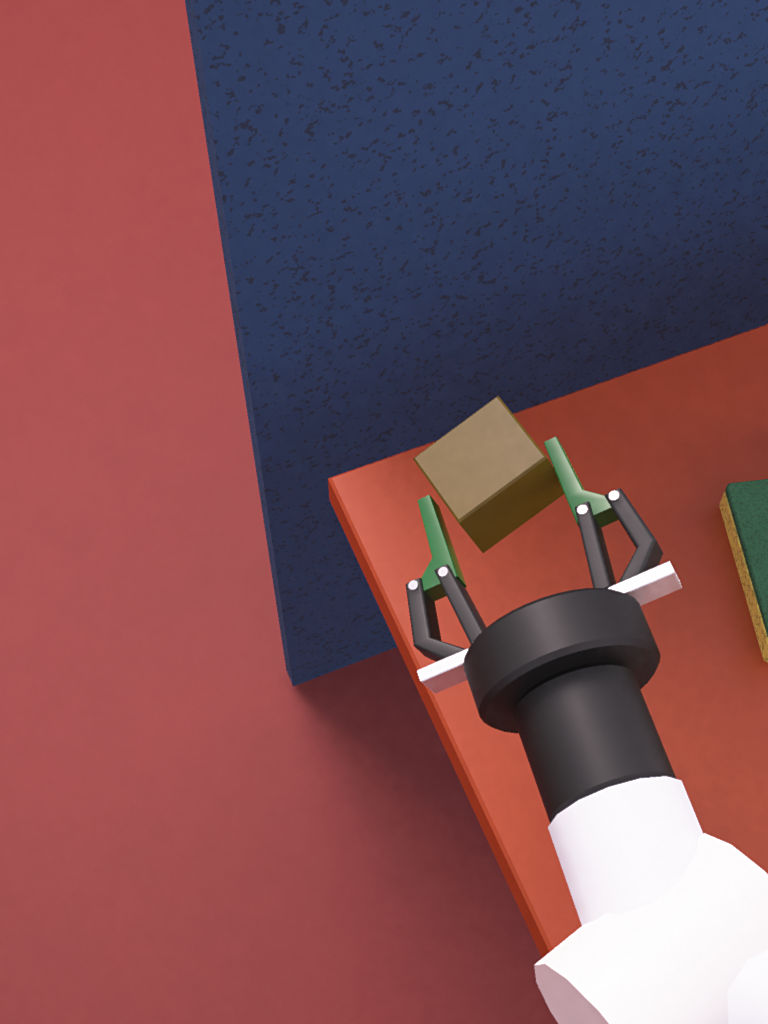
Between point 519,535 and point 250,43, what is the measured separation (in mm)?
324

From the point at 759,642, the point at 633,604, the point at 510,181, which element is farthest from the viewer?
the point at 510,181

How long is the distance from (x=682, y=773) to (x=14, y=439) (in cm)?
105.0

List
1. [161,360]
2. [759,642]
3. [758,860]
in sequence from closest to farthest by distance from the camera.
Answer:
[758,860], [759,642], [161,360]

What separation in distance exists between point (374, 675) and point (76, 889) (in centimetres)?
36.4

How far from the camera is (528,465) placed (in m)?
0.623

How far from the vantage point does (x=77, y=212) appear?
178.9cm

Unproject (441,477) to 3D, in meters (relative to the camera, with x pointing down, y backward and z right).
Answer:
(-0.016, -0.638, 0.026)

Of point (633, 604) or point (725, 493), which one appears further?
point (725, 493)

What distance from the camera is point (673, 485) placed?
34.27 inches

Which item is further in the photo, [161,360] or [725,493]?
[161,360]

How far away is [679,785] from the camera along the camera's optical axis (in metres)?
0.552

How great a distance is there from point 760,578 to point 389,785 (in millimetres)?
670

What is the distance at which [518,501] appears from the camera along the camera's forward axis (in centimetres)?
63.7

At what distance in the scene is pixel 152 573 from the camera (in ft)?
4.994

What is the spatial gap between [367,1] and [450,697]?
0.387 metres

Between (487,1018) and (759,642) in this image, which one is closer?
(759,642)

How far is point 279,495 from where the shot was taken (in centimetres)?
113.3

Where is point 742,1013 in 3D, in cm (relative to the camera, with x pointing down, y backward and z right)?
(17.6, -48.9, 12.6)

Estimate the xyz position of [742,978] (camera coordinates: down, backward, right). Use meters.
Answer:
(0.165, -0.493, 0.127)

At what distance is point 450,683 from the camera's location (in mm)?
619

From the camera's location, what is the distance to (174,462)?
1.595 metres

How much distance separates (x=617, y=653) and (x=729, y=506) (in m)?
0.300
